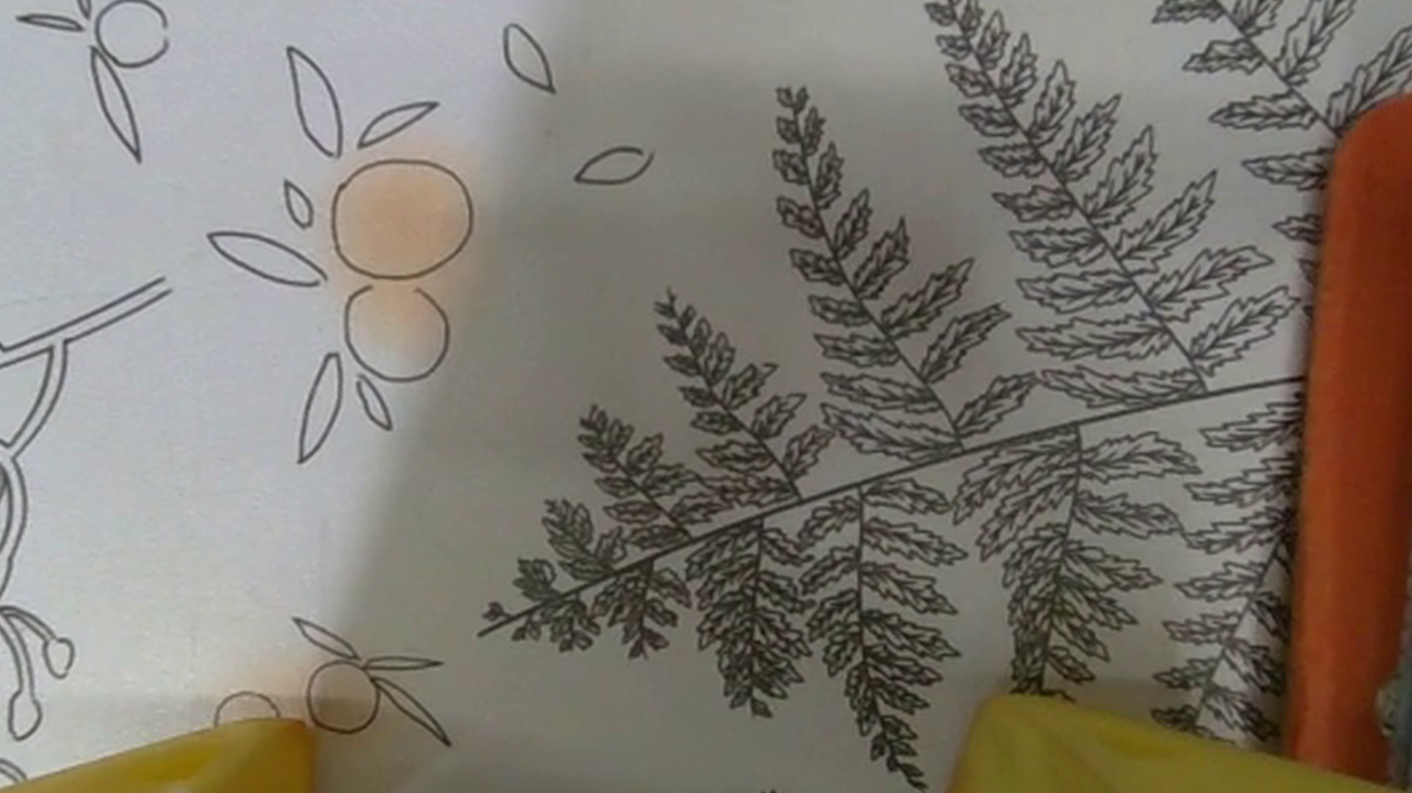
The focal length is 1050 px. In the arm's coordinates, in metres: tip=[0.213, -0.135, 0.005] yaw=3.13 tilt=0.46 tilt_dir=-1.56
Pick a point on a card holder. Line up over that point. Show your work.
Card holder: pixel (1373, 392)
Where the gripper would land: (656, 750)
Gap right in the picture ≈ 0.060 m
Gap up in the picture ≈ 0.032 m
Picture right, in the arm's axes = (cos(yaw), sin(yaw)) = (cos(3.13), sin(3.13)) = (-1.000, 0.012)
Picture up, in the arm's axes = (-sin(yaw), cos(yaw)) = (-0.012, -1.000)
Move = gap right · picture right + gap up · picture up = 0.060 · (-1.000, 0.012) + 0.032 · (-0.012, -1.000) = (-0.060, -0.031) m
New position = tip + move = (0.213, -0.135) + (-0.060, -0.031) = (0.153, -0.166) m
Length of the move = √((-0.060)² + (-0.031)²) = 0.068 m
Lined up to begin with (within 0.02 m)? 0.068 ≥ 0.02, so no
